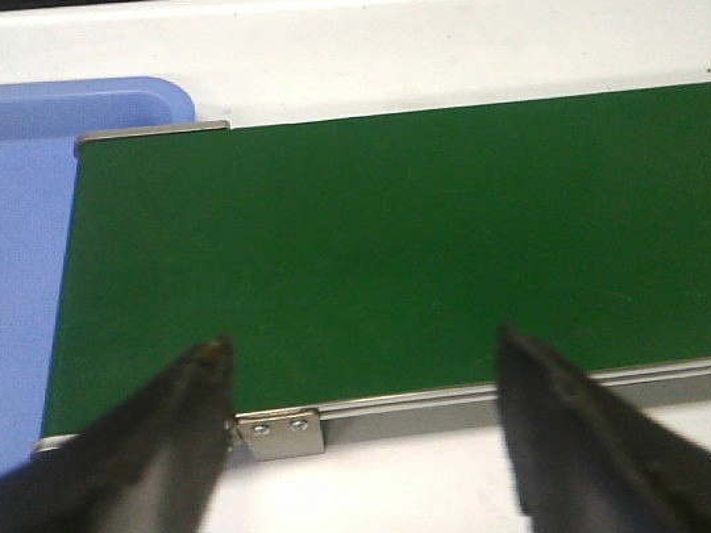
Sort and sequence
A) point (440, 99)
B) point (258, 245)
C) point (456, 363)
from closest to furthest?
point (456, 363), point (258, 245), point (440, 99)

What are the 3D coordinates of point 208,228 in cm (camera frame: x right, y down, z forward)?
(-6.9, -1.8, 30.5)

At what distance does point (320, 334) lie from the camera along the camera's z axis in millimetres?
280

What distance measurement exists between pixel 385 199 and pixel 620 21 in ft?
0.884

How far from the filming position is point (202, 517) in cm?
10.4

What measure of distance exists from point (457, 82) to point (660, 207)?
6.90 inches

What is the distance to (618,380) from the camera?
274 millimetres

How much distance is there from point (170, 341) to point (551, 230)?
7.10 inches

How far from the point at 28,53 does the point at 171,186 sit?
21.9 centimetres

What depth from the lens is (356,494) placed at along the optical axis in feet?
1.004

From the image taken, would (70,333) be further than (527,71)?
No

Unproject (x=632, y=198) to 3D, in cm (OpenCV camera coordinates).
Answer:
(13.5, -3.3, 31.4)

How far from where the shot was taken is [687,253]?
0.298 metres

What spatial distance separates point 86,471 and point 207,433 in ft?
0.094

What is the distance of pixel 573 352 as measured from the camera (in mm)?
278

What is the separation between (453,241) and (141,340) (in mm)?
146

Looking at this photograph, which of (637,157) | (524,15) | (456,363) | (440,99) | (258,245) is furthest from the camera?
(524,15)

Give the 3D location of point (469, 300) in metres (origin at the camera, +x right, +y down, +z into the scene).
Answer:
(0.051, 0.015, 0.288)

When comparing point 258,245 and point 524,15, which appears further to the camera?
point 524,15

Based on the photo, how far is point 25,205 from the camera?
386mm

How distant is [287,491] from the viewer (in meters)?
0.307

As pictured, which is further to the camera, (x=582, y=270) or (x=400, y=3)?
(x=400, y=3)

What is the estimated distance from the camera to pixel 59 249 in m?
0.373
